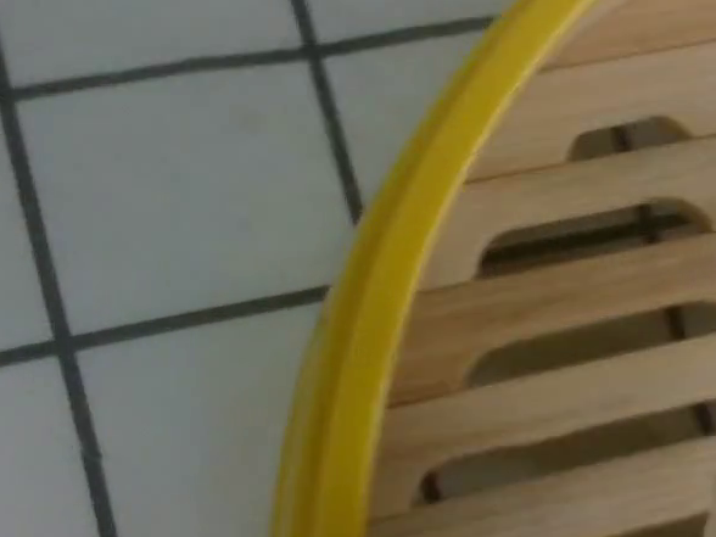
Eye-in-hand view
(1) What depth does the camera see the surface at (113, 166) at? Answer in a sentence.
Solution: From the viewpoint of this photo, the surface at (113, 166) is 0.190 metres away.
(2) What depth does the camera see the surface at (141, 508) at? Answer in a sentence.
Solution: From the viewpoint of this photo, the surface at (141, 508) is 0.176 metres away.
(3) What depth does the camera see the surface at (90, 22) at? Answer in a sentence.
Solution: From the viewpoint of this photo, the surface at (90, 22) is 0.196 metres away.
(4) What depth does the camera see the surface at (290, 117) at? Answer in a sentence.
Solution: From the viewpoint of this photo, the surface at (290, 117) is 0.195 metres away.
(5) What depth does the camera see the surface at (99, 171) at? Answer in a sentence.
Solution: From the viewpoint of this photo, the surface at (99, 171) is 0.189 metres away.
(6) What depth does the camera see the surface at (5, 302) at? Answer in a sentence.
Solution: From the viewpoint of this photo, the surface at (5, 302) is 0.182 metres away.
